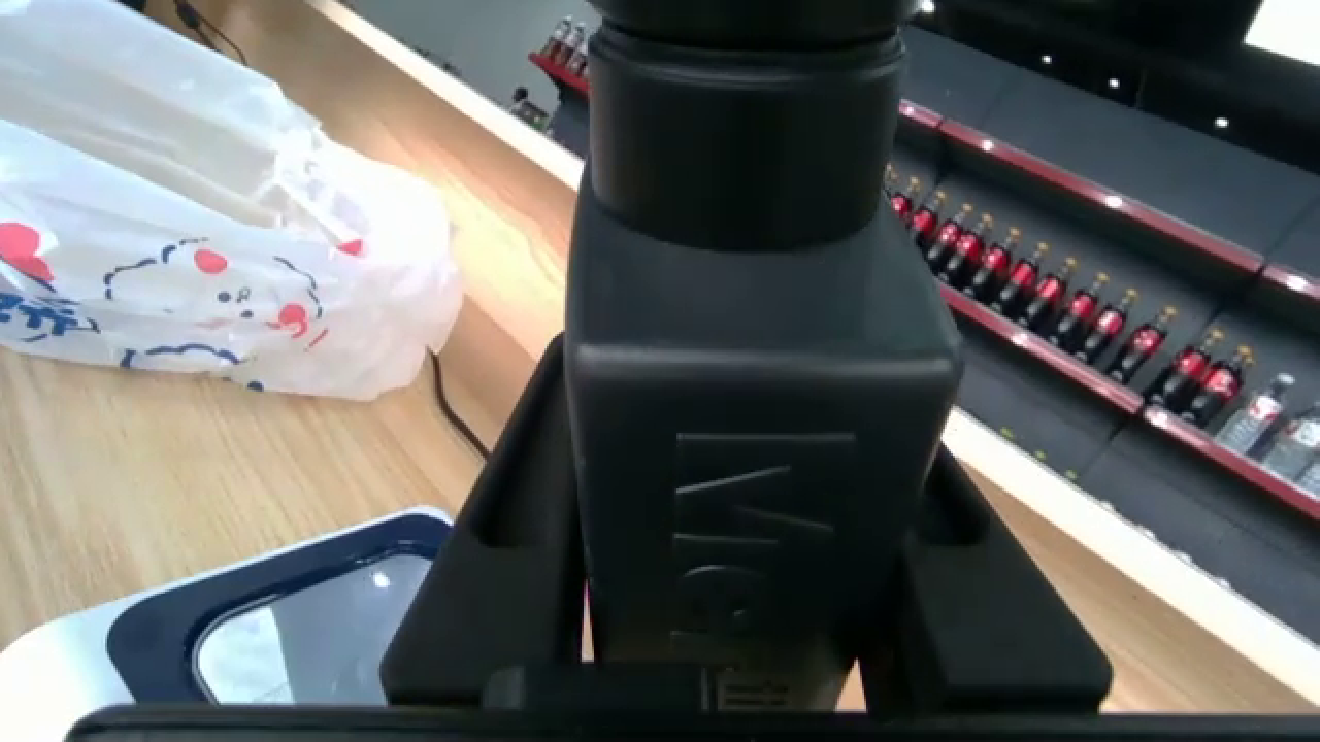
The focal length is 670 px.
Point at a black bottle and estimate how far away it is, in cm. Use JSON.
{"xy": [1052, 289], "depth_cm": 165.9}
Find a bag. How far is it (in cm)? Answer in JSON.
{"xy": [240, 260], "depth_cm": 27.8}
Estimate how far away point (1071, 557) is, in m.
0.343
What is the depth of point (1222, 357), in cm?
150.9
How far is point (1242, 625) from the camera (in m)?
0.266
